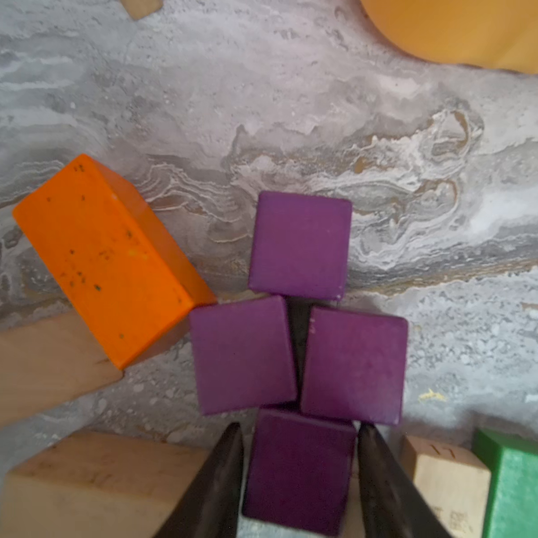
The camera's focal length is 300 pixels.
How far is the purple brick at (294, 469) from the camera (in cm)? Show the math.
Actual span ~ 2.9 cm
Opposite edges: (250, 461), (350, 480)
Span in pixels = sqrt((350 - 250)**2 + (480 - 461)**2) = 102 px
Distance from the camera = focal length * actual span / span in pixels = 300 * 2.9 / 102 = 8.5 cm
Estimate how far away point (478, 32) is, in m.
0.100
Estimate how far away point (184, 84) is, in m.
0.128
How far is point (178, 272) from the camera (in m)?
0.098
